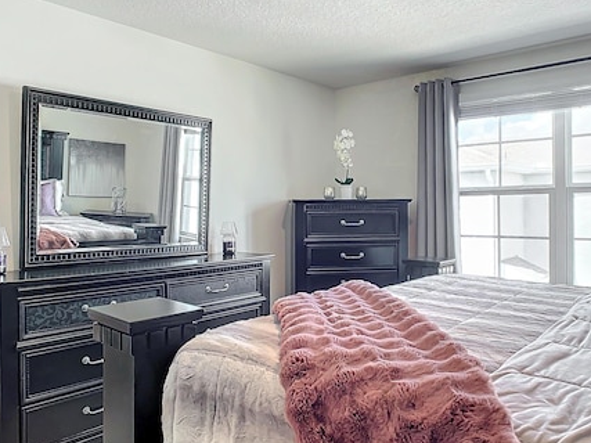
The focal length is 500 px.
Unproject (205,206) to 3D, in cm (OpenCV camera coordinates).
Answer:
(-63, -10, 352)

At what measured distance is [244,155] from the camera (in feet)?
12.7

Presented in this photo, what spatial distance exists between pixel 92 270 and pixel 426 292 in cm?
173

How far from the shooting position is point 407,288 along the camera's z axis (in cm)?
239

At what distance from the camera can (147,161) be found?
3.18m

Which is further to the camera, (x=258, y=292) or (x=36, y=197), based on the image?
(x=258, y=292)

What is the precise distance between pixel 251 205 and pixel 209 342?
2.67 metres

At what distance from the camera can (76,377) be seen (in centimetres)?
250

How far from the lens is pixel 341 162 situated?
462cm

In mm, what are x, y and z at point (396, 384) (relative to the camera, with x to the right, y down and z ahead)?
(201, 323, 982)

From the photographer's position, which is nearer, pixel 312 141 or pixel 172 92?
pixel 172 92

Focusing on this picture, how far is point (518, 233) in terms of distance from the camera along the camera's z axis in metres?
3.80

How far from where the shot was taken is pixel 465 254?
405 centimetres

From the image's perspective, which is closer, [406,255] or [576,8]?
[576,8]

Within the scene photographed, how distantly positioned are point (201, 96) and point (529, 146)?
2496 mm

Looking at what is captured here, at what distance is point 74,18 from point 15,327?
1752mm

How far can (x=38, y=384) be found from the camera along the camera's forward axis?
237 centimetres

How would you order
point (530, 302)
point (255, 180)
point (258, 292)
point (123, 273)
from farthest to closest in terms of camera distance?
1. point (255, 180)
2. point (258, 292)
3. point (123, 273)
4. point (530, 302)

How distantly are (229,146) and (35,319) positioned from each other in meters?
1.89

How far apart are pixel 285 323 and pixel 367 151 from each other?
3.28 m

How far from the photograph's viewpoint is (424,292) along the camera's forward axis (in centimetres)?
225

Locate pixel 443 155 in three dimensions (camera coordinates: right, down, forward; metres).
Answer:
(1.18, -0.52, 3.89)

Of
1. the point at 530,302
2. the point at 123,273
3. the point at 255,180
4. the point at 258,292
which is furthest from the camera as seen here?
the point at 255,180
